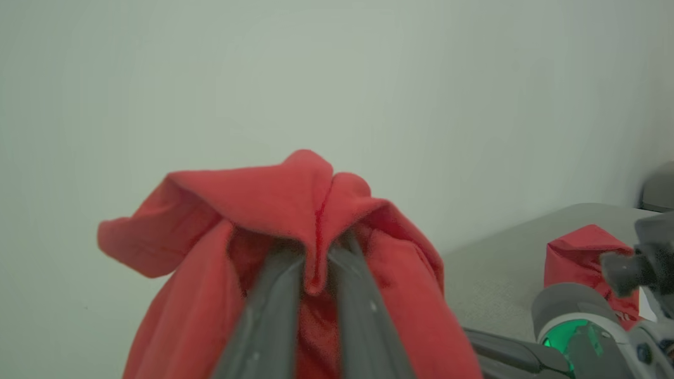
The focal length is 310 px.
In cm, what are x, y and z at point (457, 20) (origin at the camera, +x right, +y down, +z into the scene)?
(27.5, -38.7, 72.5)

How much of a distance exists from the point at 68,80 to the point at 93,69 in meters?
0.03

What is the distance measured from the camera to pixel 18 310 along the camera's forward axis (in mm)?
375

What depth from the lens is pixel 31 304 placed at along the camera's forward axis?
38.4 cm

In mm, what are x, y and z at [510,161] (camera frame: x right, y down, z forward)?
(519, -83, 957)

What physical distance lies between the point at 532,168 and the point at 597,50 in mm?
538

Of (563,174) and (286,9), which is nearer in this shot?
(286,9)

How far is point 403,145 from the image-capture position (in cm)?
71.6

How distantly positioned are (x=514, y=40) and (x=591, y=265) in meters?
0.65

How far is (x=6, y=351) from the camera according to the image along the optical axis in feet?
1.22

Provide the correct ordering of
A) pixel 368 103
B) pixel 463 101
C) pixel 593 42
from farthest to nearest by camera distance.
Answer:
1. pixel 593 42
2. pixel 463 101
3. pixel 368 103

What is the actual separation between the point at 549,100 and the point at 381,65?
698 millimetres

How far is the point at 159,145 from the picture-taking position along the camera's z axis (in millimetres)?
448

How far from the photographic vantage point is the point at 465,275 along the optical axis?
26.73 inches

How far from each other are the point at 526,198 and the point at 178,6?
1108mm

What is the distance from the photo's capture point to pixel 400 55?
2.167ft

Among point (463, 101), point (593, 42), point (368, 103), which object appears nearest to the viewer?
point (368, 103)

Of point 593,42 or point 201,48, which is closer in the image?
point 201,48

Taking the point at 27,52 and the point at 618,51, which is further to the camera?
the point at 618,51

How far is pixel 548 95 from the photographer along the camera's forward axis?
1.01 m

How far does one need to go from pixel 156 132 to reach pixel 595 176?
1652mm

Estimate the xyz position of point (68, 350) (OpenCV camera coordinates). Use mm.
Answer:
(-408, 246, 416)

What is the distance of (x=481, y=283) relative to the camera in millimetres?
635
